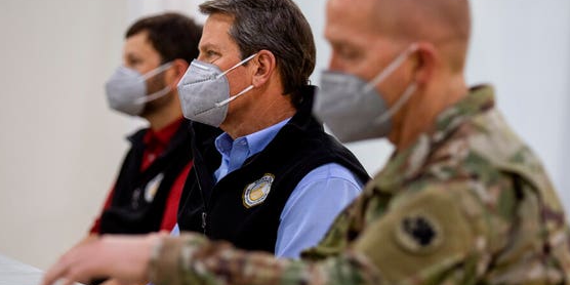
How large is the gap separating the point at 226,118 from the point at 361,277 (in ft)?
6.61

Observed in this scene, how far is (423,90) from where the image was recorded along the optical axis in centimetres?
232

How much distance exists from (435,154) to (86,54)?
6.92 m

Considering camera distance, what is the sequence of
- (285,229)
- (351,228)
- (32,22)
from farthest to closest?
(32,22) > (285,229) > (351,228)

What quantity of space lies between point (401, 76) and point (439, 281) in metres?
0.43

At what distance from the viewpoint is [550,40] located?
17.0 ft

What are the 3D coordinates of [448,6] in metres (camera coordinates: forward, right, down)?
(2.29, 0.23, -0.19)

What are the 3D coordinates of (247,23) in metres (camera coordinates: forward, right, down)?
(3.92, -0.09, -0.28)

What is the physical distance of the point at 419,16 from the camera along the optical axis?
2.27 metres

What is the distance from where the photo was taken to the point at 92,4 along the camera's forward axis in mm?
8948

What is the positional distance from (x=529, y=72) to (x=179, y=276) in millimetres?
3335

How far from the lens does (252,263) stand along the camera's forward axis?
2035 mm

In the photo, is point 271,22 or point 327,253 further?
point 271,22

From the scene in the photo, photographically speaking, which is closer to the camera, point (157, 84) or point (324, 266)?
point (324, 266)

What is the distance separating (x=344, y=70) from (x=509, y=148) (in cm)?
34

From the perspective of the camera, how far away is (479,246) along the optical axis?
6.47 feet

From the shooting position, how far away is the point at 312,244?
11.0ft

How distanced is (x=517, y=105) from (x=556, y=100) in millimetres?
146

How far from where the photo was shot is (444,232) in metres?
1.95

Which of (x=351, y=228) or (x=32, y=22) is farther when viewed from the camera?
(x=32, y=22)

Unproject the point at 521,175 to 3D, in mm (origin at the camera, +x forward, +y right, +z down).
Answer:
(2080, 296, 42)

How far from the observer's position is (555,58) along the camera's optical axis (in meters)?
5.16

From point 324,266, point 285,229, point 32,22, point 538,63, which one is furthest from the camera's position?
point 32,22
